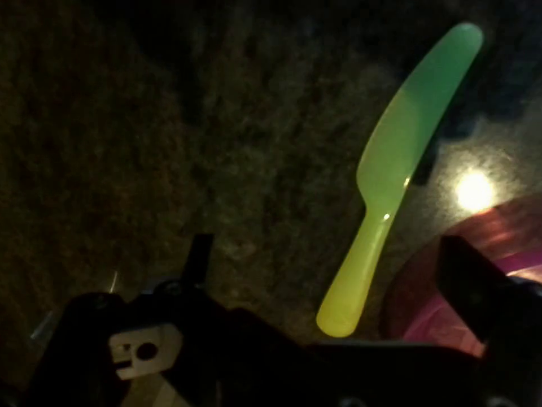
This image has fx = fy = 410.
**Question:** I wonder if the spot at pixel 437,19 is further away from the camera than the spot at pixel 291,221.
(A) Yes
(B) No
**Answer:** (B) No

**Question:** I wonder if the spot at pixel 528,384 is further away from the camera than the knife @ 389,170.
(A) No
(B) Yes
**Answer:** (A) No

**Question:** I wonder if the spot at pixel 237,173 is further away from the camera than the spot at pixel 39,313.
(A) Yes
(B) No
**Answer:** (B) No

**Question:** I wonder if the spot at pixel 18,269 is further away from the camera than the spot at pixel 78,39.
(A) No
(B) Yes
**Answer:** (B) Yes

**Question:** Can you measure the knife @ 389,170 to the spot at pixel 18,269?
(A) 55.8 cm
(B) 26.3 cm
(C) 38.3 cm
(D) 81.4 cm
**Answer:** (B) 26.3 cm

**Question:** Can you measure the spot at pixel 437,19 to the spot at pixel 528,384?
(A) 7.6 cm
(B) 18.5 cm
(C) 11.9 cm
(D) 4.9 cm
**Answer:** (C) 11.9 cm

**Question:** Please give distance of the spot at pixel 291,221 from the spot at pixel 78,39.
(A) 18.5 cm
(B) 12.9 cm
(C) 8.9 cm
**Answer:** (B) 12.9 cm

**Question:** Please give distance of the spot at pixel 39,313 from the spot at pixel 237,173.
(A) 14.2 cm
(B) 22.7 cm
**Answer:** (B) 22.7 cm

